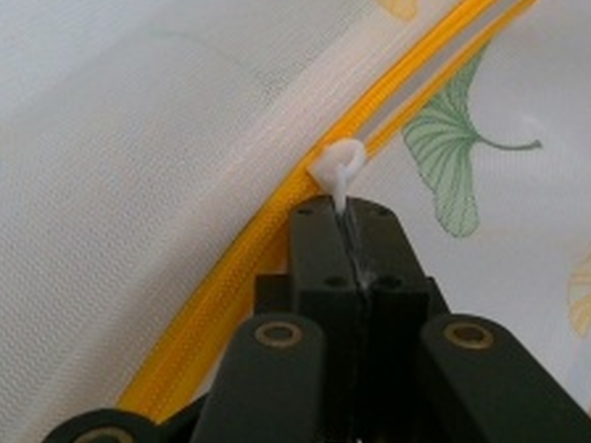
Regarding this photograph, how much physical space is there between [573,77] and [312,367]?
0.613 ft

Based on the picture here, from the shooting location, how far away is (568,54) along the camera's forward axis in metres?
0.211

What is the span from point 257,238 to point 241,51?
0.047 meters

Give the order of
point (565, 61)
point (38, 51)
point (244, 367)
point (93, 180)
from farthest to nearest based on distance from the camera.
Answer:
point (565, 61) → point (38, 51) → point (93, 180) → point (244, 367)

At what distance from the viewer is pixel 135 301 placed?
10.6 centimetres

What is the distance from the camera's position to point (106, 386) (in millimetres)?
100

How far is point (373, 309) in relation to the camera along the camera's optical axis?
0.082m

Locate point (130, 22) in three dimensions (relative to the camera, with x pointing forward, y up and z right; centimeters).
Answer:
(14.1, 4.9, -4.1)

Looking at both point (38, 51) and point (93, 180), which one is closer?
point (93, 180)

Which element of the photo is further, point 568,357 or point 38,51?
point 568,357

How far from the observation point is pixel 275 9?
0.151 m

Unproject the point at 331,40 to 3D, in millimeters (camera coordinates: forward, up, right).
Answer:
(155, 48, 9)

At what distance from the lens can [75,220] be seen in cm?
10.3

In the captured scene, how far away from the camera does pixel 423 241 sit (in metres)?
0.165

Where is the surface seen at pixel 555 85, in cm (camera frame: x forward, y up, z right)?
(20.6, 4.8, 9.2)

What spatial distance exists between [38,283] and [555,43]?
191mm

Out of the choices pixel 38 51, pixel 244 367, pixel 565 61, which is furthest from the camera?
pixel 565 61

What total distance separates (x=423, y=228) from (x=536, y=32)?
9.2 centimetres

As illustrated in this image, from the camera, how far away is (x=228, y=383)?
0.216 feet

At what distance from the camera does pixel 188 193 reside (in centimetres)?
11.5

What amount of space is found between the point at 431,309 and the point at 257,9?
0.097 m

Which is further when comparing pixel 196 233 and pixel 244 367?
pixel 196 233

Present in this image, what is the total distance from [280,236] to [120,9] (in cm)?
7.0
